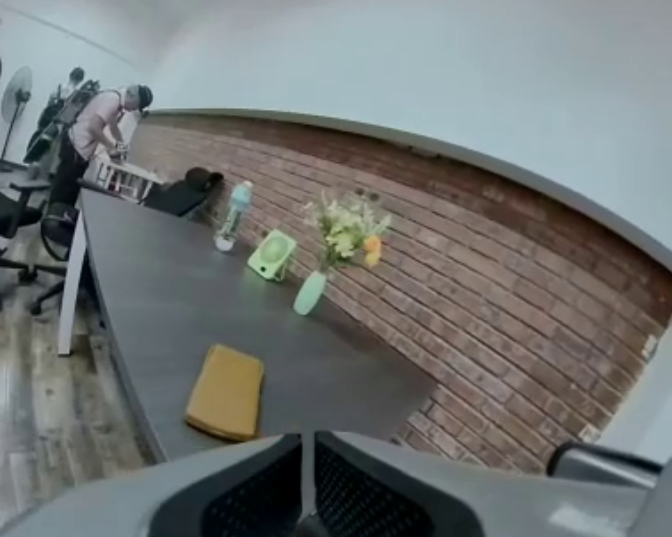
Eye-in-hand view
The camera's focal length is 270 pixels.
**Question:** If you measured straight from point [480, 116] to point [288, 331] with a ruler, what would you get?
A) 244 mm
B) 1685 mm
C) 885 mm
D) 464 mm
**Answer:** C)

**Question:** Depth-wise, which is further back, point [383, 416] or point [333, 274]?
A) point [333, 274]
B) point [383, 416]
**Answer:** A)

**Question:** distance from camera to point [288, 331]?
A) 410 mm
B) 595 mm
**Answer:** B)

